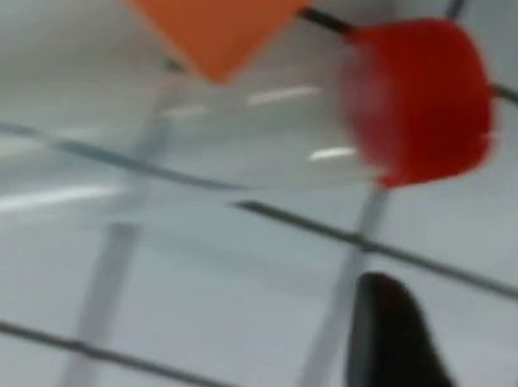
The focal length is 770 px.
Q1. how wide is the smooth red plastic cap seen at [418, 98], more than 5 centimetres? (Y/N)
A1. N

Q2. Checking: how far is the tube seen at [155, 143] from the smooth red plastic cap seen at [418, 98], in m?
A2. The segment joining the tube seen at [155, 143] and the smooth red plastic cap seen at [418, 98] has a length of 0.053 metres.

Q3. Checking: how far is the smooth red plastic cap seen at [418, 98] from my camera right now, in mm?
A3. In this image, the depth of the smooth red plastic cap seen at [418, 98] is roughly 150 millimetres.

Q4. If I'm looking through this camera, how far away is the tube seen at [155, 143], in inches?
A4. The z-distance from the camera to the tube seen at [155, 143] is 6.2 inches.

